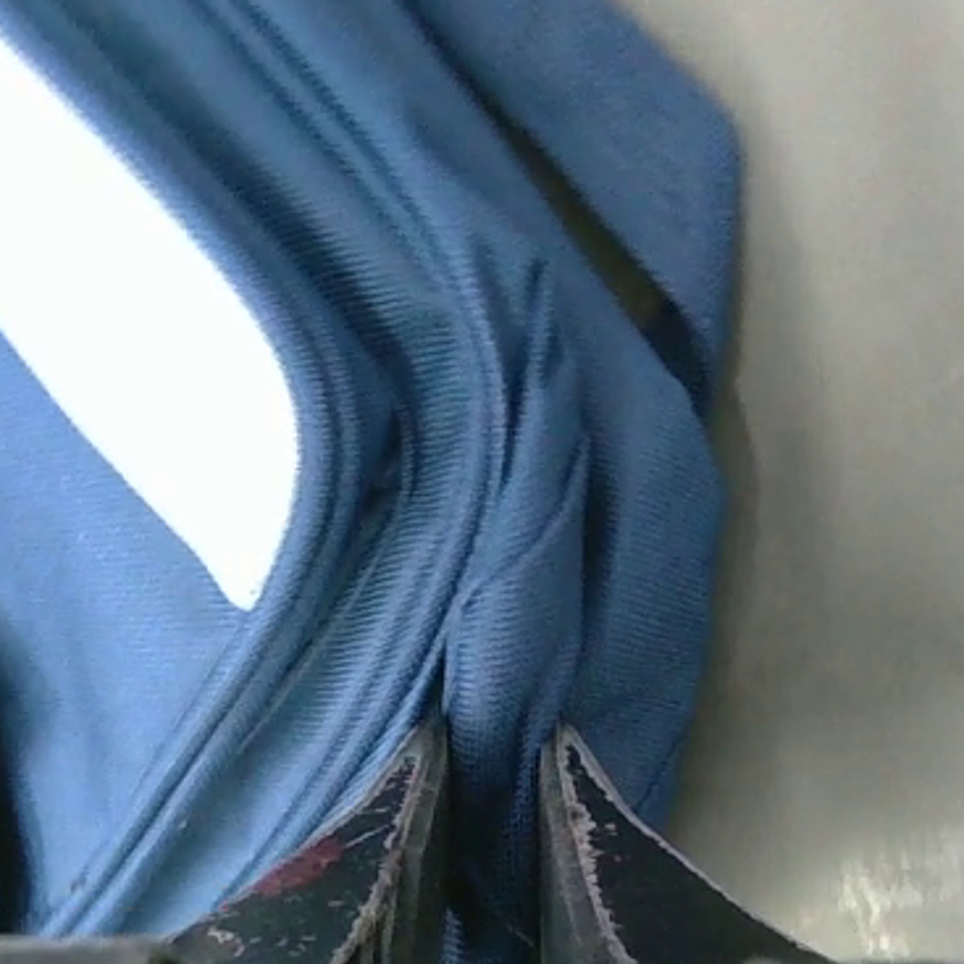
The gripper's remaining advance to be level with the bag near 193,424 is 2.7 centimetres.
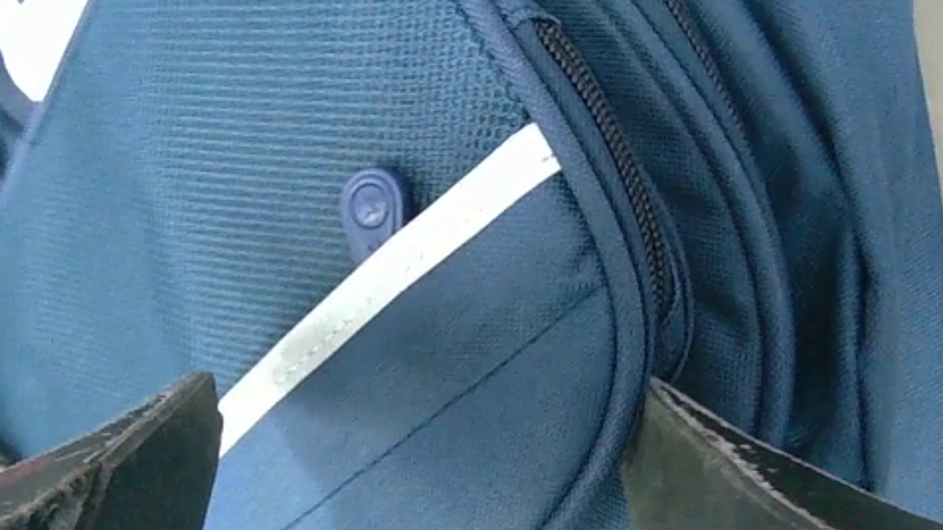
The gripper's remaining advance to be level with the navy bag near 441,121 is 1.9 centimetres.
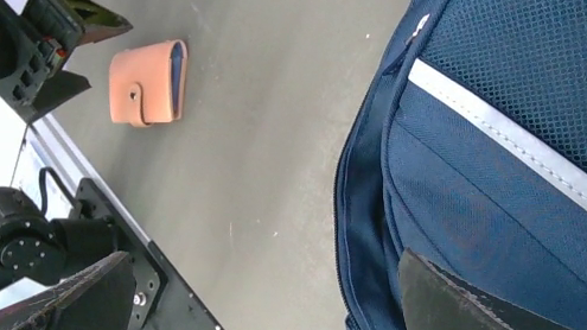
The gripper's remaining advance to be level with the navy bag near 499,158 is 4.2 centimetres.
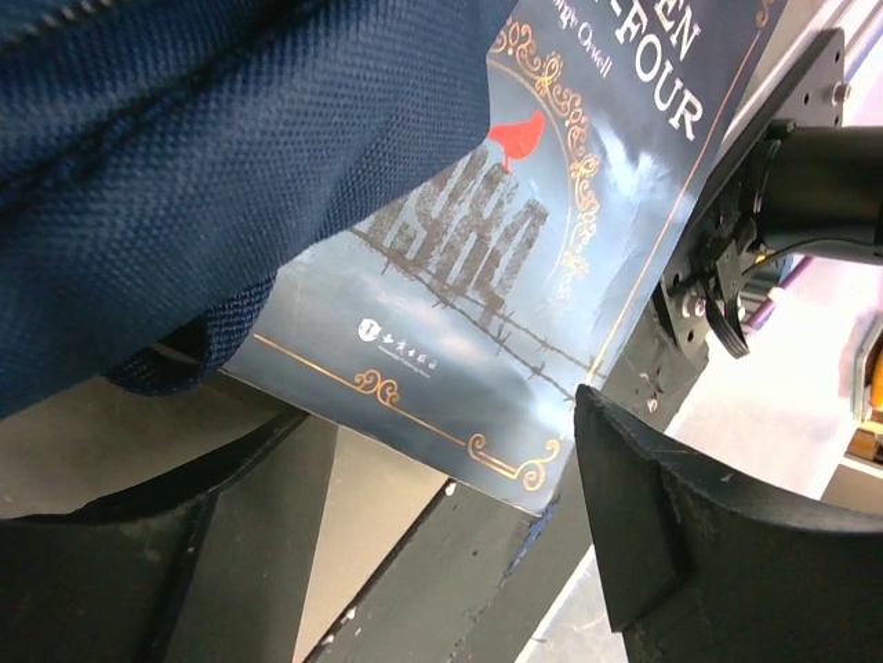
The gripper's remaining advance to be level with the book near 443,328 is 0.6 centimetres.
